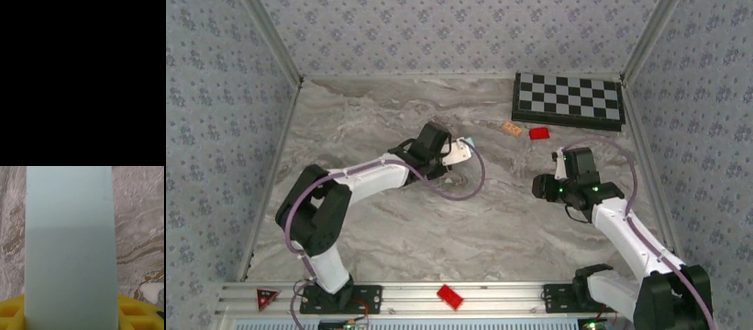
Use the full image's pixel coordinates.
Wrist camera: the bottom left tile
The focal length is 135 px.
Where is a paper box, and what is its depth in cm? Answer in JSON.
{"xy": [70, 251], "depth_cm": 5.9}
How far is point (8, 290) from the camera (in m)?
0.250
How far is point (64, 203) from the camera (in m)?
0.060
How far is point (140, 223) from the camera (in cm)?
13.4
